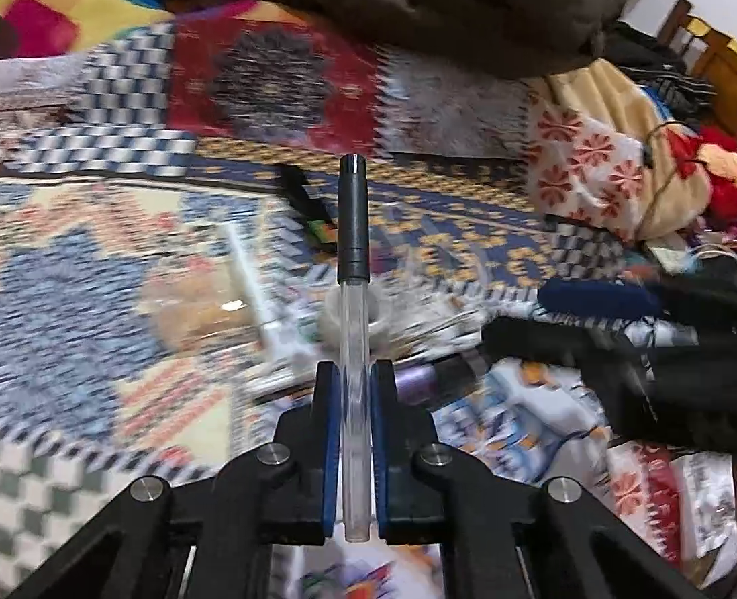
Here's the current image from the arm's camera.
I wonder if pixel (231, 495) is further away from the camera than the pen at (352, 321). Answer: no
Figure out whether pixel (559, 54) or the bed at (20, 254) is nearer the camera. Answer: The bed at (20, 254), by the look of it.
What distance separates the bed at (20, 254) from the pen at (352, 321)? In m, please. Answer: About 0.214 metres apart.
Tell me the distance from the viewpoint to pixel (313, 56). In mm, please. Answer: Roughly 330 millimetres from the viewpoint.
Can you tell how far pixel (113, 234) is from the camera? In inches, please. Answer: Depth: 8.2 inches.
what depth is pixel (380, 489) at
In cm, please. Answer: 7.4 centimetres or so.
